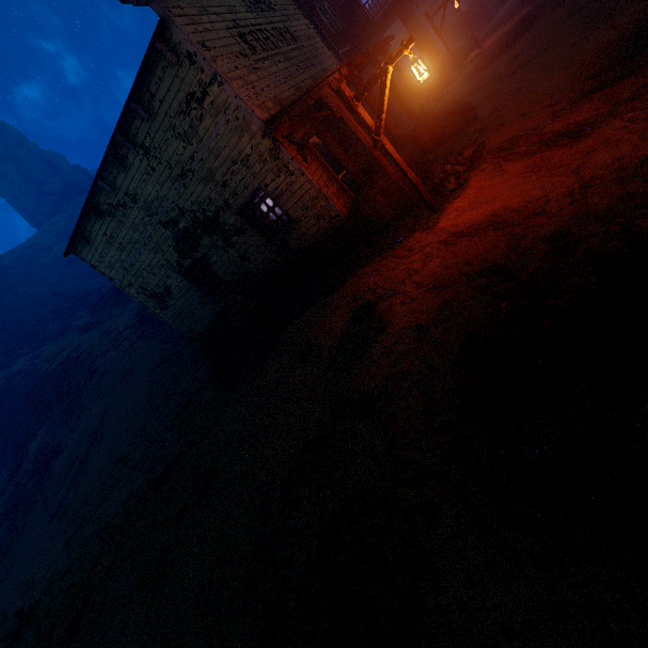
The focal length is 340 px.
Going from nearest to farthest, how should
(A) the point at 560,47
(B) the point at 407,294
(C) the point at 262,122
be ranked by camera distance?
(B) the point at 407,294, (C) the point at 262,122, (A) the point at 560,47

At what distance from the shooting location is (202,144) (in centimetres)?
957

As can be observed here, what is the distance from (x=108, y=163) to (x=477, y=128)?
37.2ft

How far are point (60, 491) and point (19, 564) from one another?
3.86 m

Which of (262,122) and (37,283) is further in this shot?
(37,283)

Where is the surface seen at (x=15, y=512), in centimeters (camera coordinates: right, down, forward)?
(-2018, 1237, 2193)

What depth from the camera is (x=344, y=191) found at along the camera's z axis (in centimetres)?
1062

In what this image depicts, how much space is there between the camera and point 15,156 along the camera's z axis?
76.8 meters

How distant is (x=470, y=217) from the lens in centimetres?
675

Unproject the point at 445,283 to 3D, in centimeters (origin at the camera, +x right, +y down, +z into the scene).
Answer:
(204, -68, 576)

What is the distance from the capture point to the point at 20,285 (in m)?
45.3

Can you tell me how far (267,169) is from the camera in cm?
956

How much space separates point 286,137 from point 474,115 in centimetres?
606

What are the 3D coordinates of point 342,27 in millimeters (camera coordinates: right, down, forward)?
(1035, -16777, 19464)

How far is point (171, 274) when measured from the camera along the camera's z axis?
43.8 ft

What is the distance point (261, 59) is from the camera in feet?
33.7

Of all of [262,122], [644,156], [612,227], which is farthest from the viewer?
[262,122]

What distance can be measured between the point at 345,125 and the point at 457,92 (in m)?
6.62

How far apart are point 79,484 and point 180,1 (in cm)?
1943

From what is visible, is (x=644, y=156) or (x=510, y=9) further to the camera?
(x=510, y=9)

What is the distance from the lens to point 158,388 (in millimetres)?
18544

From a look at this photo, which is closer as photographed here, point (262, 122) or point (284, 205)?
point (262, 122)

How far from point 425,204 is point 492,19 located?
26.0 meters
